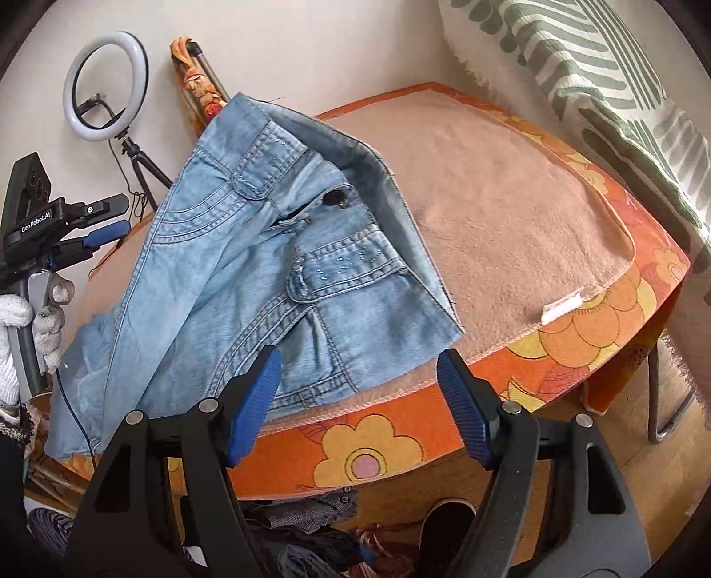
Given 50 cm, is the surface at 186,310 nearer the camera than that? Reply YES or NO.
YES
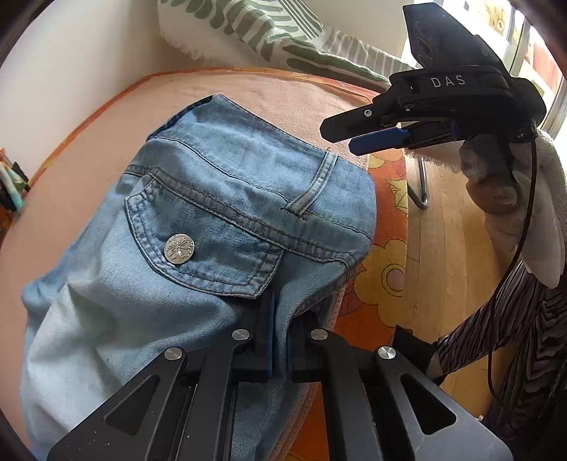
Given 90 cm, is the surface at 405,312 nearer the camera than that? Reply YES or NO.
YES
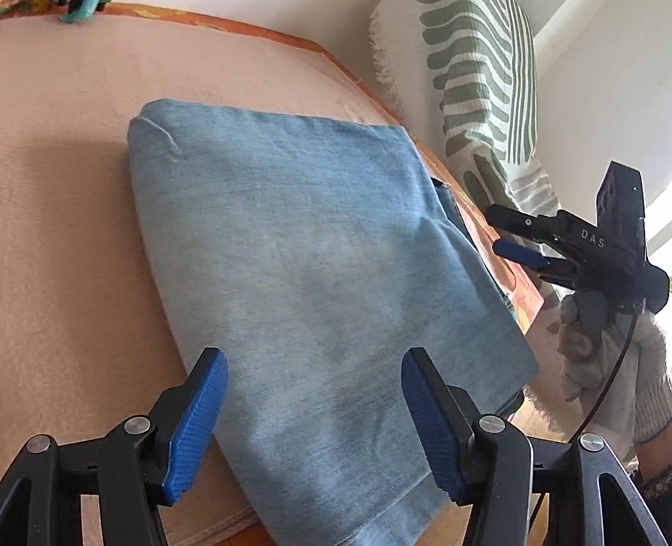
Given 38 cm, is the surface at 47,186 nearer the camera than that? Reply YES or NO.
YES
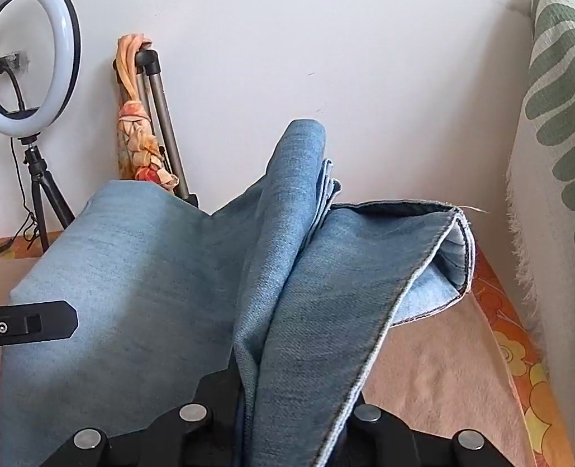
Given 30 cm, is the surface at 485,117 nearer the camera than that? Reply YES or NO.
NO
